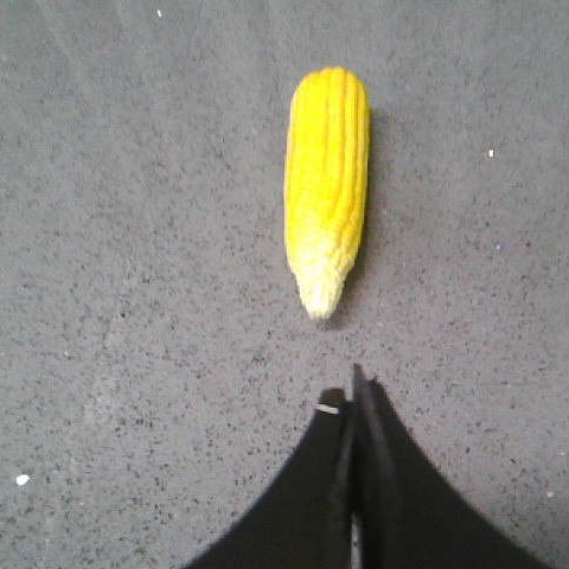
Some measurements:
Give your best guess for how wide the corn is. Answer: 4.6 cm.
